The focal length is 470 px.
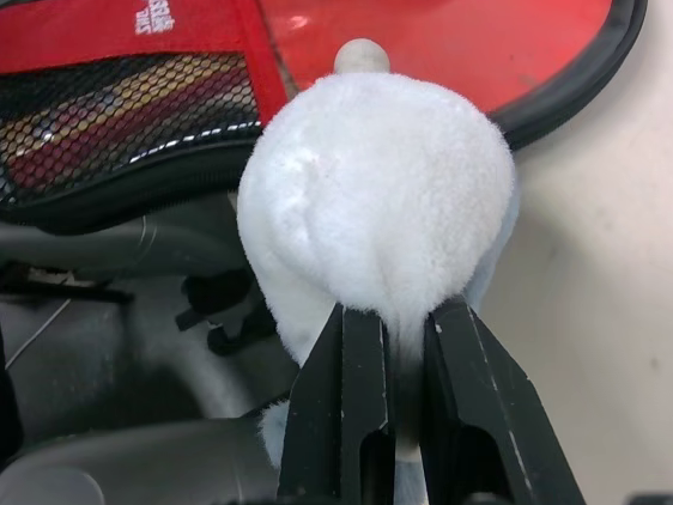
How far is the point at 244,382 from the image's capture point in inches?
34.33

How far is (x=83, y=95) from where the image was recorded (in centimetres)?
18.9

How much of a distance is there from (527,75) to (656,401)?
0.400 feet

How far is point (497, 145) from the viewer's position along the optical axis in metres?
0.091

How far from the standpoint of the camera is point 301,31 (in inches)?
7.60

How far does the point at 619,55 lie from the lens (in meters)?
0.174

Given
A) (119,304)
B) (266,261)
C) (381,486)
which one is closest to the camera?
(381,486)

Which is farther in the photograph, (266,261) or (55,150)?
(55,150)

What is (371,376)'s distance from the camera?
6.6 centimetres

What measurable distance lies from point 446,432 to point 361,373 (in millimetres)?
14

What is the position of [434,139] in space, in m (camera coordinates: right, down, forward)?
(0.017, -0.020, 0.083)

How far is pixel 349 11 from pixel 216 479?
293 millimetres

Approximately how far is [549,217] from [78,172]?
0.180 metres

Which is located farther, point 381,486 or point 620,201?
point 620,201

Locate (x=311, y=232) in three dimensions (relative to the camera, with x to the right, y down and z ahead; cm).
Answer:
(-0.4, -0.3, 8.0)

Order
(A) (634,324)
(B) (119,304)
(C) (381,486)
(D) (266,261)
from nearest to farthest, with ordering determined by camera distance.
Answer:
(C) (381,486), (D) (266,261), (A) (634,324), (B) (119,304)

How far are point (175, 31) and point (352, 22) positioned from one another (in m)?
0.075

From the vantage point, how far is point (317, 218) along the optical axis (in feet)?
0.260

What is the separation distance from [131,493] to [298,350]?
0.228 m

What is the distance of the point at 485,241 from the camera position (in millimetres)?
83

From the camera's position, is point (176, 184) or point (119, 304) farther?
point (119, 304)

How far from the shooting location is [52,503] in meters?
0.236

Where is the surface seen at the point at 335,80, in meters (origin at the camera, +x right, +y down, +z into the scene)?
(0.000, -0.034, 0.093)
